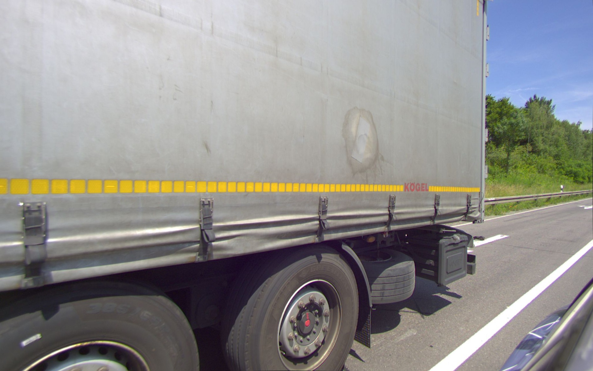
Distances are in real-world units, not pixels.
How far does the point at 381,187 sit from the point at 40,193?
80.5 inches

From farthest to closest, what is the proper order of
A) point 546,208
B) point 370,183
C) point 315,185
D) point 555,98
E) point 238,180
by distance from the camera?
point 555,98 > point 546,208 > point 370,183 > point 315,185 > point 238,180

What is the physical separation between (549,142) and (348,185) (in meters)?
72.5

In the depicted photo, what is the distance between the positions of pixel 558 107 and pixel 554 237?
247 ft

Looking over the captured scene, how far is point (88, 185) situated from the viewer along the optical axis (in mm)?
1174

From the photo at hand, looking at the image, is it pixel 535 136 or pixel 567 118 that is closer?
pixel 535 136

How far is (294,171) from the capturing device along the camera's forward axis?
165 cm

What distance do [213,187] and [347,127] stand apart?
854 millimetres

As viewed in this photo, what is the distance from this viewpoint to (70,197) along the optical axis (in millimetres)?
1280

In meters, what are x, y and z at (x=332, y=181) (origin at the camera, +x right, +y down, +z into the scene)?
(0.27, 0.00, 2.08)

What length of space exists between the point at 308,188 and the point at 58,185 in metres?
1.33

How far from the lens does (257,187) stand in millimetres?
1787

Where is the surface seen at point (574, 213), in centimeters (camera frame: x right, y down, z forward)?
(1382, 149, 1500)

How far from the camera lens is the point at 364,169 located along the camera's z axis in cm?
208

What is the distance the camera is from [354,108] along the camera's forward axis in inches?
74.9

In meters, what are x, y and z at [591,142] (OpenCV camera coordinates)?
(74.31, -9.50, 76.12)

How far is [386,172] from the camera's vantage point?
2453 mm

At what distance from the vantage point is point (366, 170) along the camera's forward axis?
217 centimetres

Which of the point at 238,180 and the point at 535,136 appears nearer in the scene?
the point at 238,180

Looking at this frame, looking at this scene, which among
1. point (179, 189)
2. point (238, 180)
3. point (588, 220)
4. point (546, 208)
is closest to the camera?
point (179, 189)

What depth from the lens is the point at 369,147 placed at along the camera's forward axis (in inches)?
84.4

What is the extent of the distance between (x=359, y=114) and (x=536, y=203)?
23.5 meters

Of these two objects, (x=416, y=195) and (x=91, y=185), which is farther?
(x=416, y=195)
